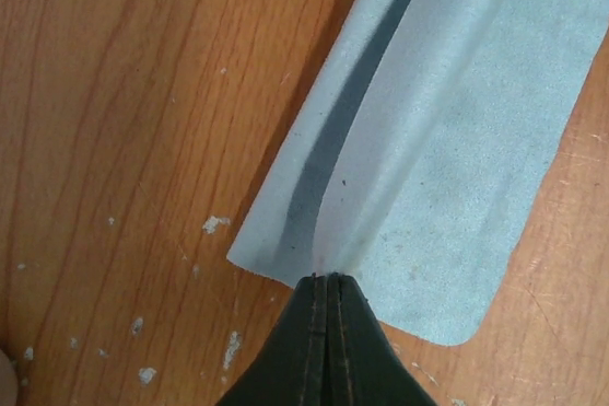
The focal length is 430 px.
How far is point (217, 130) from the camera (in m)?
0.12
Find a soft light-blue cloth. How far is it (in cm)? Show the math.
Position in the image: (419, 148)
Edges: (341, 32), (563, 126)
Size in pixels = √((563 - 341)² + (126 - 32)²) = 241 px
True size ≈ 6.5 cm
Distance = focal length · true size / size in pixels = 430 · 6.5 / 241 = 11.6 cm
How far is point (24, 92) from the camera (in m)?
0.12
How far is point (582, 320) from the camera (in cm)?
11.4
